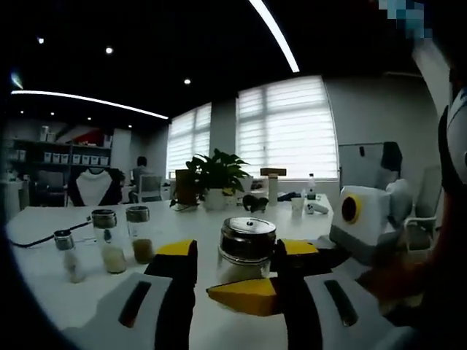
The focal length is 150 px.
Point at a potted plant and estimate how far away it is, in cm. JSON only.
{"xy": [217, 173], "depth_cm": 88.1}
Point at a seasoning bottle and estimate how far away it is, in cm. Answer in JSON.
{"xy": [136, 214], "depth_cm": 24.9}
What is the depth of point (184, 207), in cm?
91.6
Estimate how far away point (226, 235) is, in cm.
10.2
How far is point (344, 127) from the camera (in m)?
1.709
